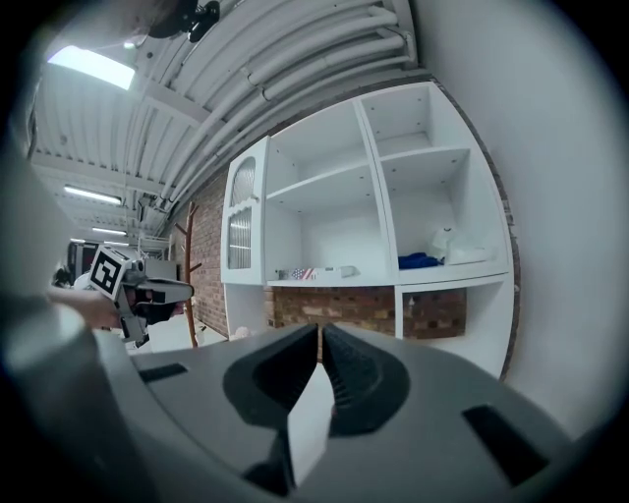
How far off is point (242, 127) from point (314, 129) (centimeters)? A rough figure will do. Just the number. 142
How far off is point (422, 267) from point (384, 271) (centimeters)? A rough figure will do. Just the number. 21
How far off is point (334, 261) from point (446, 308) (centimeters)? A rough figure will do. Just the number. 52
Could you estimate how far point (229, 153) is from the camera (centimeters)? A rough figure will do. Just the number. 137
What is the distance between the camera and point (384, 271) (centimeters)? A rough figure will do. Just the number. 55
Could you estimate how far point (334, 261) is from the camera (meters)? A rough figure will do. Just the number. 0.64
